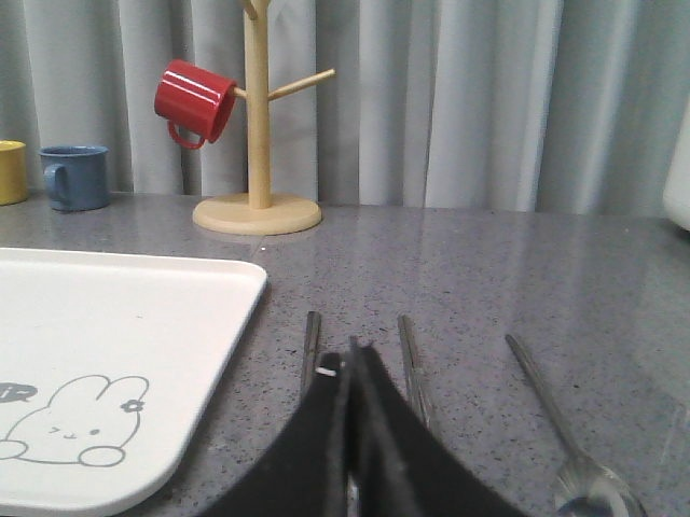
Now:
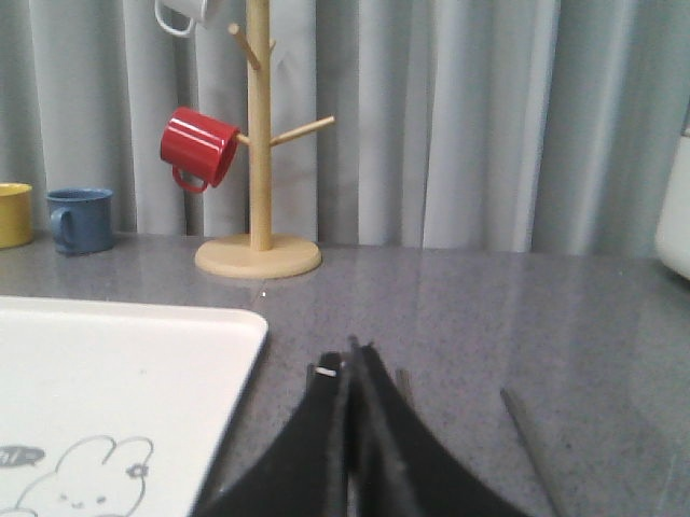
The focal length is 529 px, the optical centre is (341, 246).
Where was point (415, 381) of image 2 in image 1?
[418, 327]
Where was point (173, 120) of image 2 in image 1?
[167, 72]
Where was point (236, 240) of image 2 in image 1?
[235, 199]
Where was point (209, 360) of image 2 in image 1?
[207, 306]
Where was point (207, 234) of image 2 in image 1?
[205, 193]
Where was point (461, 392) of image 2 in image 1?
[465, 337]
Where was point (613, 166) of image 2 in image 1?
[621, 123]
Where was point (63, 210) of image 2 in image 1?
[56, 166]
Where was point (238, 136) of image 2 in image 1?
[235, 89]
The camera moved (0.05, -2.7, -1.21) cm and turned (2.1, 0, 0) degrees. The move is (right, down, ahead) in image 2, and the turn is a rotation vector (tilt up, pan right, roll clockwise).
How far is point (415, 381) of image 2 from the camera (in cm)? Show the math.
Match in image 1: (418, 327)
Lens distortion: small
Without the rotation = (418, 327) rotated by (-2.1, 0, 0) degrees = (418, 347)
Shift in y = 347 − 381 = -34 px
Pixels from centre = 347 − 246 = 101 px
Depth = (focal length × move down − pixels from centre × move ahead) / shift = (529 × (-2.7) − 101 × (-1.21)) / (-34) = (-1428.3 − (-122.21)) / (-34) = -1306.09 / (-34) = 38.4 cm
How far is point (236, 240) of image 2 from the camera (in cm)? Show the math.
Match in image 1: (235, 199)
Lens distortion: small
Without the rotation = (235, 199) rotated by (-2.1, 0, 0) degrees = (235, 218)
Shift in y = 218 − 240 = -22 px
Pixels from centre = 218 − 246 = -28 px
Depth = (focal length × move down − pixels from centre × move ahead) / shift = (529 × (-2.7) − (-28) × (-1.21)) / (-22) = (-1428.3 − 33.88) / (-22) = -1462.18 / (-22) = 66.5 cm
